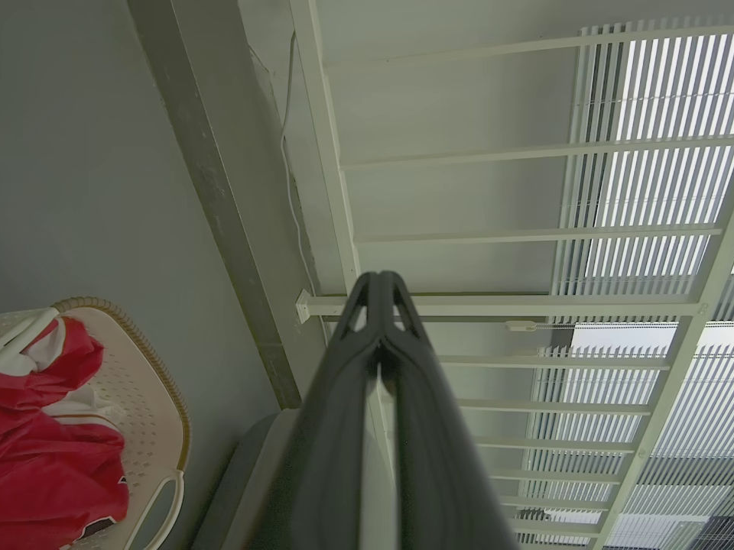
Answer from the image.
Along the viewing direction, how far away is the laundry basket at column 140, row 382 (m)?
Estimated at 0.467 m.
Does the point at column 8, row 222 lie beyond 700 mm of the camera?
no
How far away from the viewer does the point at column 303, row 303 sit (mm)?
Somewhere near 1052 mm.
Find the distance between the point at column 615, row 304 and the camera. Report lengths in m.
Estimated at 0.904 m.
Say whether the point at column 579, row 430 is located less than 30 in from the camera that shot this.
no
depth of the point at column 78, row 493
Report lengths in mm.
The camera is 392 mm from the point at column 78, row 493.
